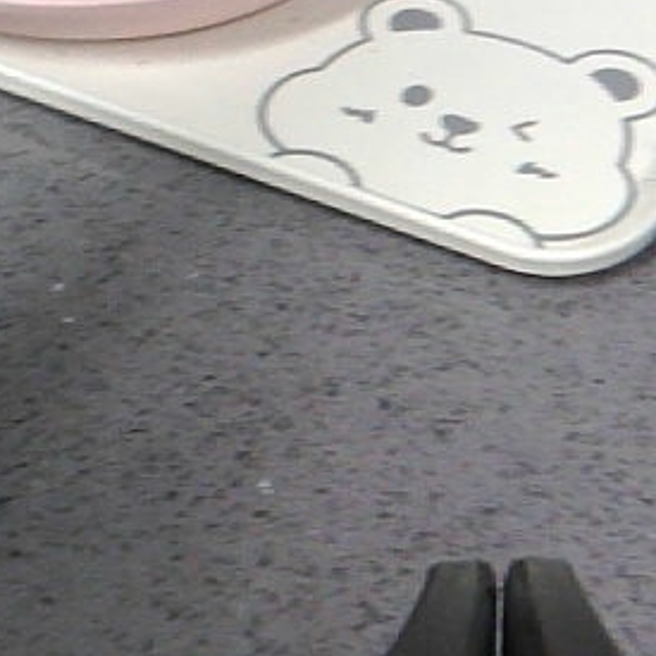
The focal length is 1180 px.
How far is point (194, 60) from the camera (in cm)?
36.2
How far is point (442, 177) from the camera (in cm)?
33.2
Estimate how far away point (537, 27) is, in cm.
38.3
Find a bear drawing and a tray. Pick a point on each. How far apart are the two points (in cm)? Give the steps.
Bear drawing: pixel (437, 115), depth ≈ 35.1 cm
Tray: pixel (499, 87), depth ≈ 36.1 cm
Offset in the image plane ≈ 2.1 cm
Depth offset = 36.1 - 35.1 = 1.0 cm
Distance = sqrt(offset in the image plane^2 + depth offset^2) = sqrt(2.1^2 + 1.0^2) = 2.3 cm
